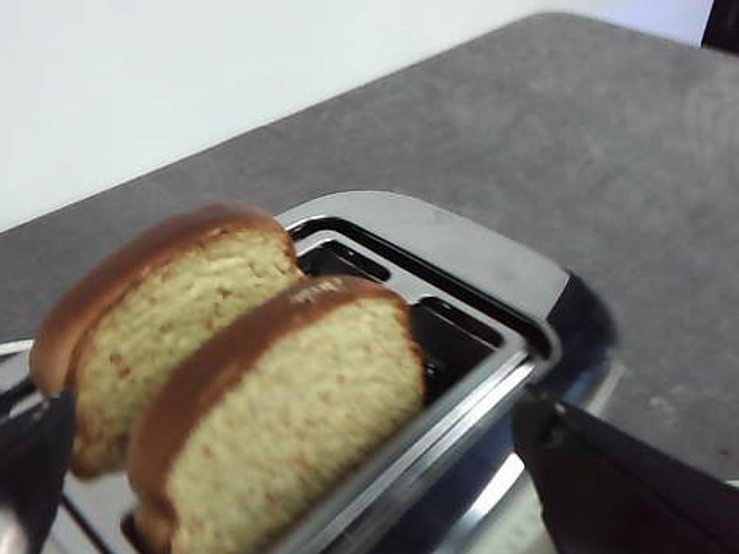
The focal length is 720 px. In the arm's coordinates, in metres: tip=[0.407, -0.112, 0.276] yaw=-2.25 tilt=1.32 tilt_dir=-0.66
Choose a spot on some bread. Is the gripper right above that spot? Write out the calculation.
Bread: at (286, 430)
Spot straight below the gripper: below the image
Gap right in the image ~ -0.008 m
Gap up in the image ~ 0.051 m
Image right, in the arm's axes = (cos(yaw), sin(yaw)) = (cos(-2.25), sin(-2.25)) = (-0.628, -0.778)
Image up, in the arm's axes = (-sin(yaw), cos(yaw)) = (0.778, -0.628)
Move = gap right * image right + gap up * image up = -0.008 * (-0.628, -0.778) + 0.051 * (0.778, -0.628) = (0.045, -0.026) m
Goal = tip + move = (0.407, -0.112) + (0.045, -0.026) = (0.452, -0.138) m
Length of the move = sqrt(0.045**2 + (-0.026)**2) = 0.052 m
Lined up (within 0.02 m)? 0.052 >= 0.02, so no
